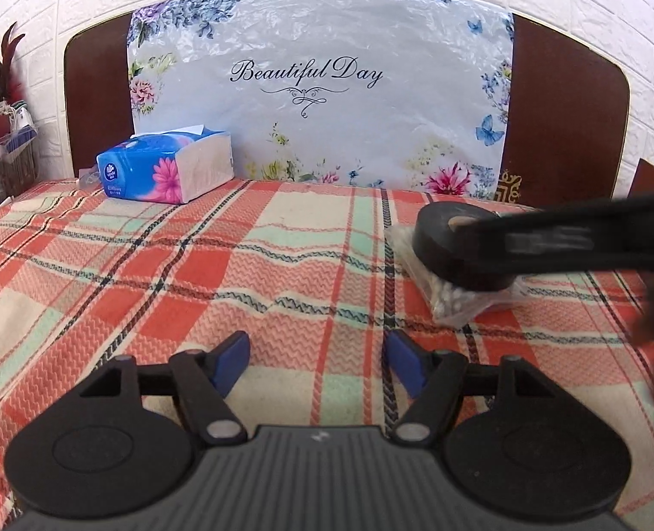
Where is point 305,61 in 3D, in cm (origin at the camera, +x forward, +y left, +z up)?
(30.7, 2.3, 22.9)

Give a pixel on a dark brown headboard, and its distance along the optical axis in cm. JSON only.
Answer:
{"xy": [563, 114], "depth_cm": 28.8}

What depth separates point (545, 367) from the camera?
0.148m

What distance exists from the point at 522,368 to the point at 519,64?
368mm

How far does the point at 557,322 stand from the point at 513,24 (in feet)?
1.093

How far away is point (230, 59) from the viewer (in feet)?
1.014

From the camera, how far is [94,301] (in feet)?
0.567

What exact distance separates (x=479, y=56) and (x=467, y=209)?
8.66 inches

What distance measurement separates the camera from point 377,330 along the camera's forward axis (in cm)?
17.1

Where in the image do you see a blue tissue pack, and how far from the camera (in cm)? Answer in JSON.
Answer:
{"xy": [168, 168], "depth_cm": 27.6}

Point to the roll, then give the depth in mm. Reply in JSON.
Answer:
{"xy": [451, 260], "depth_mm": 172}

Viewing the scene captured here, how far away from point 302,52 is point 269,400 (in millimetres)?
343

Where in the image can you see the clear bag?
(447,298)

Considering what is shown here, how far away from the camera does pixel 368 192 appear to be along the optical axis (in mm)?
336

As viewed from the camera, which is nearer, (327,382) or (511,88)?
(327,382)

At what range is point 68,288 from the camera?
181 millimetres

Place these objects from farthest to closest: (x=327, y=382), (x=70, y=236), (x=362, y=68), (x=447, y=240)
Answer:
(x=362, y=68)
(x=70, y=236)
(x=447, y=240)
(x=327, y=382)

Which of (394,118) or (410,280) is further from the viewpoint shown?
(394,118)

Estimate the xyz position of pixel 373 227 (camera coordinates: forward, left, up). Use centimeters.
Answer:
(26.7, -3.9, 3.2)

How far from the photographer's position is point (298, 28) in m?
0.285

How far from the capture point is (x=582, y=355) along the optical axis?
0.152 m
